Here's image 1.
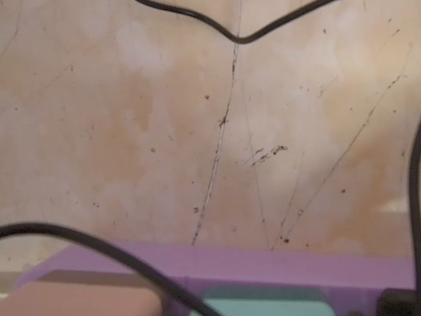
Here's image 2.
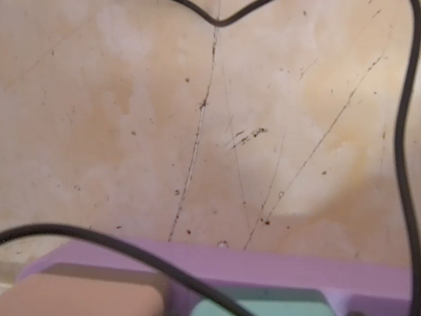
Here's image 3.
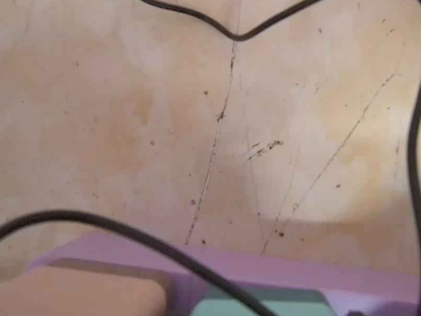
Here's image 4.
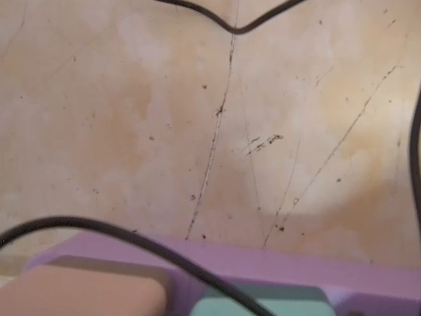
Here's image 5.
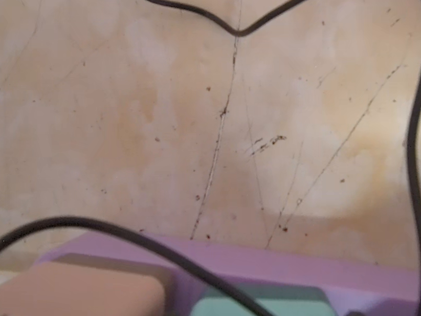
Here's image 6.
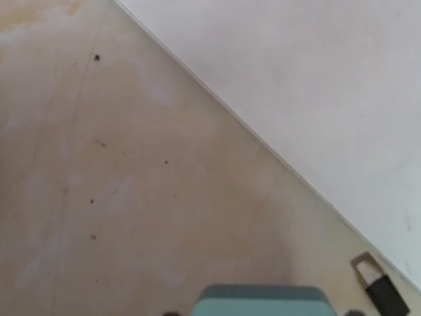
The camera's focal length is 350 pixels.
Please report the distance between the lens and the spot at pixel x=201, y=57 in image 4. 15 cm.
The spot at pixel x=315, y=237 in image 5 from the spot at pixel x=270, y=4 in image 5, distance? 9 cm.
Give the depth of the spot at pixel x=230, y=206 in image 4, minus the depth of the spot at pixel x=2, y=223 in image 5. -2 cm.
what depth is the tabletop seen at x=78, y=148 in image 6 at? 15 cm.
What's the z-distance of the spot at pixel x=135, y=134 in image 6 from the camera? 15 cm.
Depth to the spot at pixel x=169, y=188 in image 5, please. 15 cm.
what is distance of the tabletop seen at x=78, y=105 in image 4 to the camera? 16 cm.
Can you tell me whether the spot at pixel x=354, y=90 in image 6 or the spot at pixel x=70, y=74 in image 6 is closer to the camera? The spot at pixel x=354, y=90 in image 6.
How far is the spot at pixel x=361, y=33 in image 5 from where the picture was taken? 14 cm.
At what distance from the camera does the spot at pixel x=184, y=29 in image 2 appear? 14 cm.
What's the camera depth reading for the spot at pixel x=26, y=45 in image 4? 16 cm.
